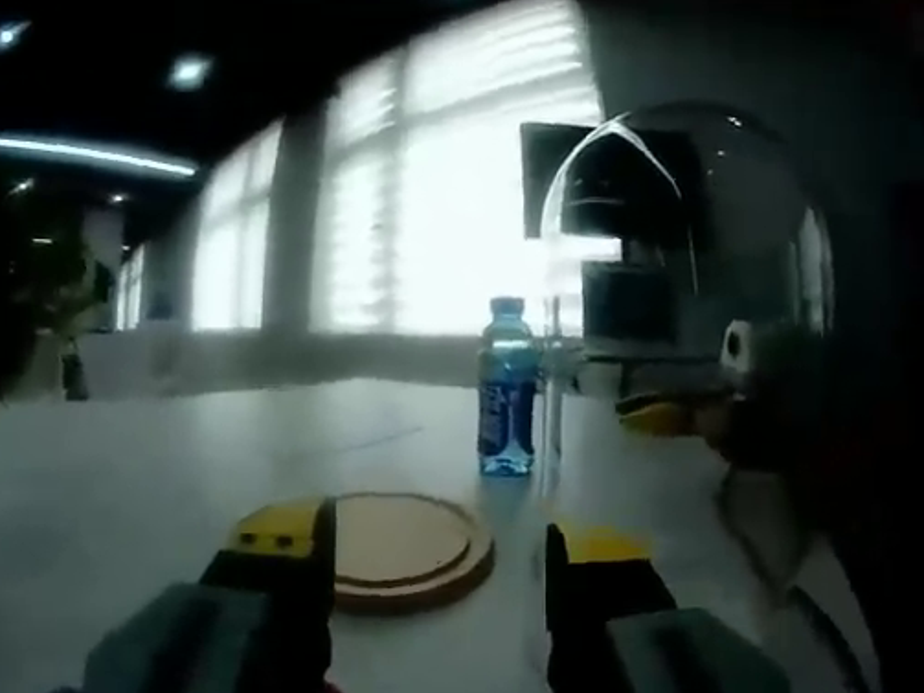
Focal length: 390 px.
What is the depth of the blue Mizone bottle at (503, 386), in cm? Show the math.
Real size ≈ 6.7 cm
Opposite edges: (480, 386), (535, 386)
Size in pixels = 535 - 480 = 55 px
Depth = focal length * real size / size in pixels = 390 * 6.7 / 55 = 47.5 cm
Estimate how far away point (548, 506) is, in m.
0.364
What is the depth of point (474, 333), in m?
1.798
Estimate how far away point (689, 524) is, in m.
0.278
